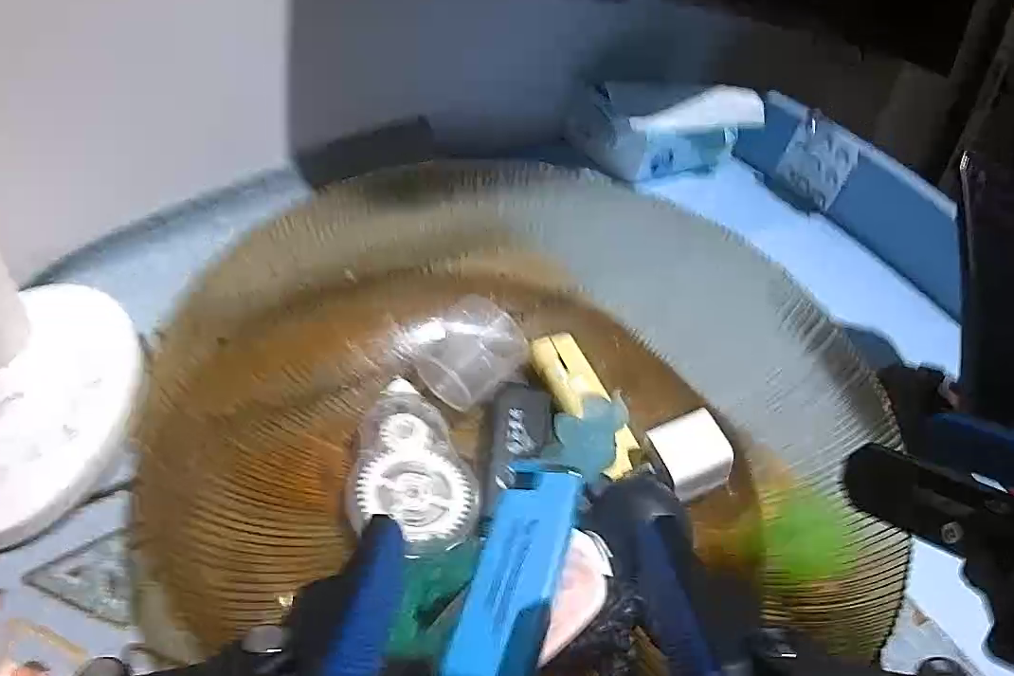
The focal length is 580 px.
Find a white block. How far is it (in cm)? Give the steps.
Pixel: (690, 453)
Edge pixels: (677, 418), (714, 491)
Span in pixels = √((714 - 677)² + (491 - 418)²) = 82 px
True span ≈ 3.3 cm
Distance from the camera = focal length × true span / span in pixels = 580 × 3.3 / 82 = 23.3 cm
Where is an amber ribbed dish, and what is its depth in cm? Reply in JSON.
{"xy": [714, 276], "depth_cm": 26.8}
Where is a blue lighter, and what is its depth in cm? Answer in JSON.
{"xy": [514, 581], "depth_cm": 15.7}
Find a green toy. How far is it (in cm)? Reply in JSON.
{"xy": [808, 542], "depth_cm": 20.6}
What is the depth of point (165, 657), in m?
0.161
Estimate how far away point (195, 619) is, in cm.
11.8
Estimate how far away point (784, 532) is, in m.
0.222
